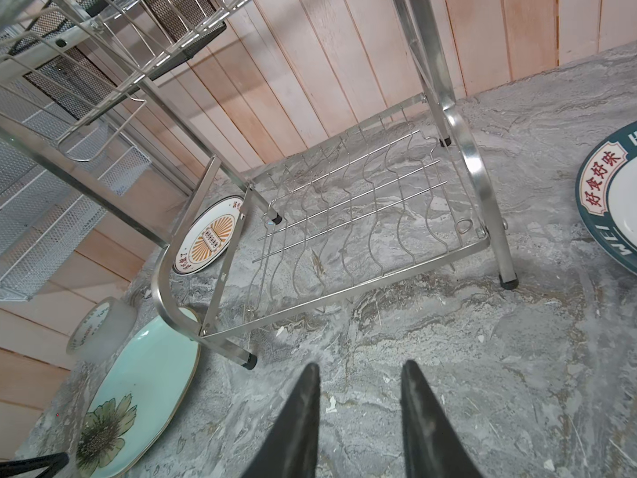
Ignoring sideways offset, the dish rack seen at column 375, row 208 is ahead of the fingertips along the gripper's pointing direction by 33cm.
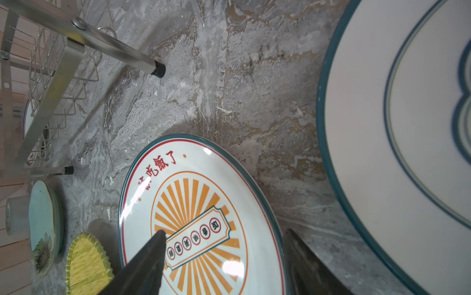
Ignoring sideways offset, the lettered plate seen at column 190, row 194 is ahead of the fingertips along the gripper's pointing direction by 6cm.
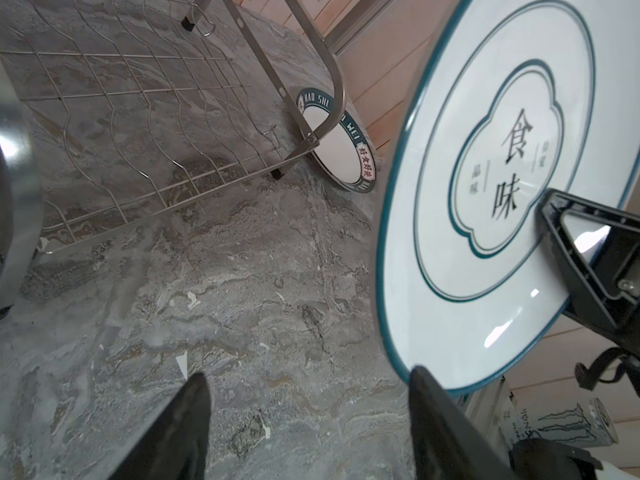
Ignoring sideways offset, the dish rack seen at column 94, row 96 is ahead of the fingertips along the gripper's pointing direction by 27cm.
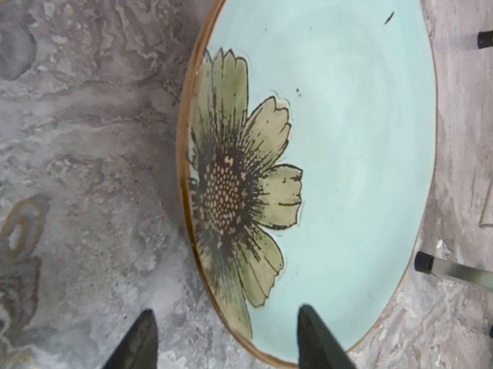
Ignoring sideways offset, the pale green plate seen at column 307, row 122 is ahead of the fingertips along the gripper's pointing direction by 8cm.
